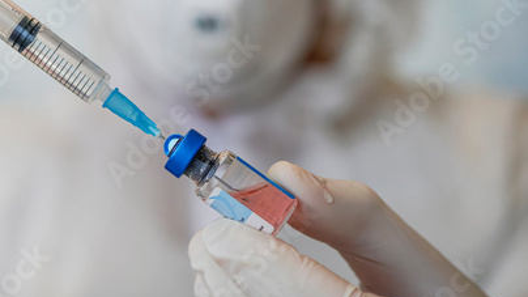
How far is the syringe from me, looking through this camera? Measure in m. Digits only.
0.237
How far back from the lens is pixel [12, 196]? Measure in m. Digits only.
0.341
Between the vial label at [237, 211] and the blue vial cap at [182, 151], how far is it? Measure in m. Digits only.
0.030
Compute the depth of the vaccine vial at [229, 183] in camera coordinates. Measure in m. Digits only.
0.228
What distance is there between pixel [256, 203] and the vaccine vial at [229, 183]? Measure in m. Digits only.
0.010
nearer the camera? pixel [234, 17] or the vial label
vial label
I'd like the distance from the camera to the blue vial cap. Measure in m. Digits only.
0.214
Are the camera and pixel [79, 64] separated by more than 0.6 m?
No
